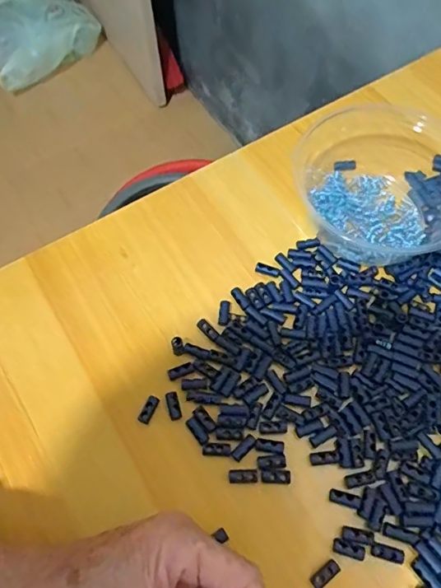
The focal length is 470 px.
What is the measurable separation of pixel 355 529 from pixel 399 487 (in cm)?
3.8

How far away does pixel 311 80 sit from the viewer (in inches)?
30.32

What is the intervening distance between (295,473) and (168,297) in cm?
15.4

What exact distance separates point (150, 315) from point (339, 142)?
23.4 cm

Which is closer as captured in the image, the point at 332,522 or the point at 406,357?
the point at 332,522

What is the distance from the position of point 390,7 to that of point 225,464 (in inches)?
22.29

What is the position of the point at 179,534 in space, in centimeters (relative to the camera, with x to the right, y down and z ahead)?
(-2.0, 11.7, 23.0)

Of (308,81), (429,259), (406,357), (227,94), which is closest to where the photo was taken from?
(406,357)

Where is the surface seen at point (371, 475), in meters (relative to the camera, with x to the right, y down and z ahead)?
(0.096, 0.116, 0.301)

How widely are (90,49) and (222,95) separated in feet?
1.250

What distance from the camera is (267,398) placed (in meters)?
0.323

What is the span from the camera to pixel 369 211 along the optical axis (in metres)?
0.388

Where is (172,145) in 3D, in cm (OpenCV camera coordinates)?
(-11.6, -35.8, 113.5)

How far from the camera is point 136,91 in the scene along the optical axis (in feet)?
3.623

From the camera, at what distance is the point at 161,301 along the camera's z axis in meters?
0.358

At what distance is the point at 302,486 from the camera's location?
30.1 centimetres

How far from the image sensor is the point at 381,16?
0.590 m

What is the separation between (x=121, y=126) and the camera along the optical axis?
1.102 meters

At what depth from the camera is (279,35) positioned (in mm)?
788

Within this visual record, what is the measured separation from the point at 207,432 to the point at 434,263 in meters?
0.218

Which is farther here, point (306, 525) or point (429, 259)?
point (429, 259)

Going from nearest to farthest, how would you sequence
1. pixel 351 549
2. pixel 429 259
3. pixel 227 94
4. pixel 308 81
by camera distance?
1. pixel 351 549
2. pixel 429 259
3. pixel 308 81
4. pixel 227 94
